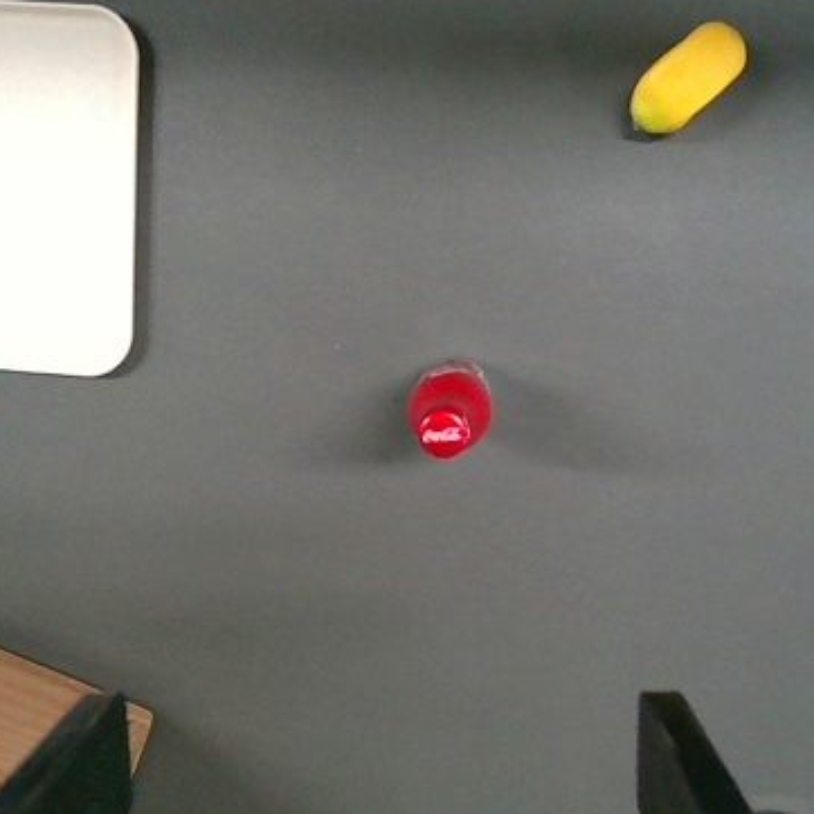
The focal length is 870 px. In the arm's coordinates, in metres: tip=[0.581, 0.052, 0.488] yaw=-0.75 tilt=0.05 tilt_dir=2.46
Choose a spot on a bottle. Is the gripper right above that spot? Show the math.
Bottle: at (450, 403)
Where the gripper would land: (444, 434)
Error right in the image ≈ 0.003 m
Error up in the image ≈ 0.014 m
Image right, in the arm's axes = (cos(yaw), sin(yaw)) = (cos(-0.75), sin(-0.75)) = (0.732, -0.682)
Image up, in the arm's axes = (-sin(yaw), cos(yaw)) = (0.682, 0.732)
Move = error right × image right + error up × image up = 0.003 × (0.732, -0.682) + 0.014 × (0.682, 0.732) = (0.012, 0.008) m
Goal = tip + move = (0.581, 0.052) + (0.012, 0.008) = (0.593, 0.060) m
Distance to move = √(0.012² + 0.008²) = 0.014 m
Lined up (within 0.02 m)? 0.014 < 0.02, so yes
